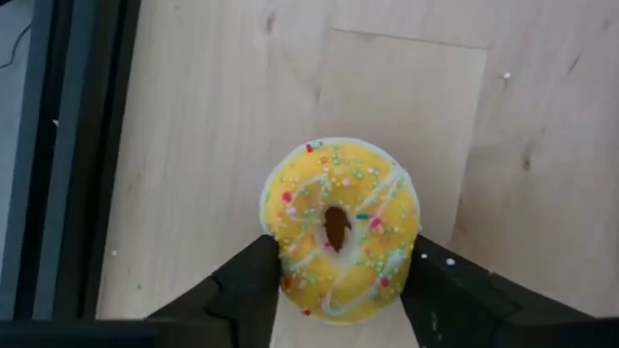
distance from point 550,195 to the yellow sprinkled donut at pixel 339,213 - 55 millimetres
sensor-to-yellow sprinkled donut at pixel 339,213 distance - 87 millimetres
spatial distance point 603,48 to point 521,195 - 41 millimetres
point 592,101 camera distance - 89 millimetres
